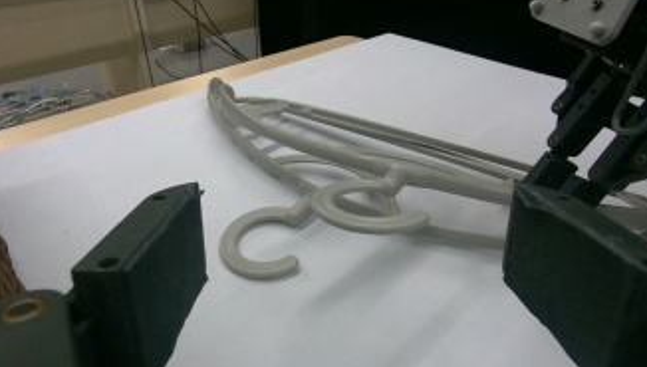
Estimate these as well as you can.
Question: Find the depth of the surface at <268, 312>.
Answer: 24.5 cm.

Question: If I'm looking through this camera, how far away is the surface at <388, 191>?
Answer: 28.4 cm.

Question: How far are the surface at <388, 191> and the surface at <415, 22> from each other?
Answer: 100.7 cm.

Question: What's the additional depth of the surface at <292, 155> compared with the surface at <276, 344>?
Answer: 14.4 cm.

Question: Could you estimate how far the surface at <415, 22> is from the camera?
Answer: 116.5 cm.

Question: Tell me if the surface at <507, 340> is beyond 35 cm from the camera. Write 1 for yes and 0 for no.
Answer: 0

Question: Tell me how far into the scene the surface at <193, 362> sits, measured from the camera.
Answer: 21.9 cm.

